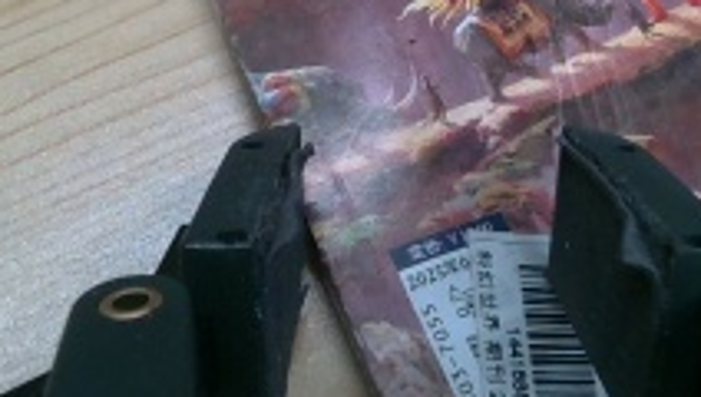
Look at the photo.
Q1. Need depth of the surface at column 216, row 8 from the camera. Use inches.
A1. ~5.2 inches

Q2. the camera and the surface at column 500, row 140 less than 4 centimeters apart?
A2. no

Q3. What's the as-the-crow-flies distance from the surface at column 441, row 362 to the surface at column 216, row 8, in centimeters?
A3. ~7.8 centimeters

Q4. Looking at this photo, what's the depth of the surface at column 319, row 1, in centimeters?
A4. ~12.8 centimeters

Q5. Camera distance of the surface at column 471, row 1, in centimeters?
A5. ~12.4 centimeters

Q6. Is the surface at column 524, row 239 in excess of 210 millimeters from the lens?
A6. no

